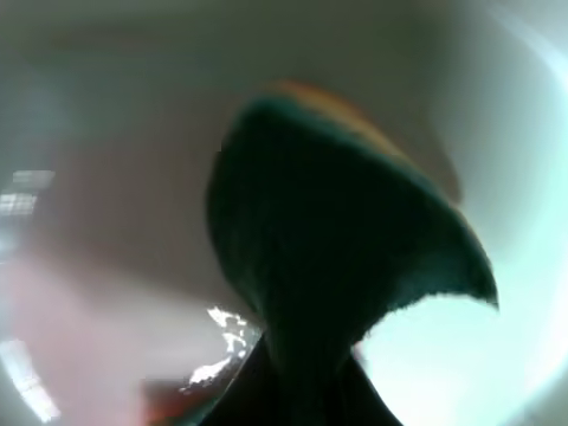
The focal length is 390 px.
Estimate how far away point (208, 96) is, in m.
0.08
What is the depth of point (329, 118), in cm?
8.2
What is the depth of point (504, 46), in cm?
8.1
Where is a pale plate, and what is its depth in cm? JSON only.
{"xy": [544, 247], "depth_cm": 10.2}
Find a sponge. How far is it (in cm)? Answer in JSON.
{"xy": [331, 237], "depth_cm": 8.3}
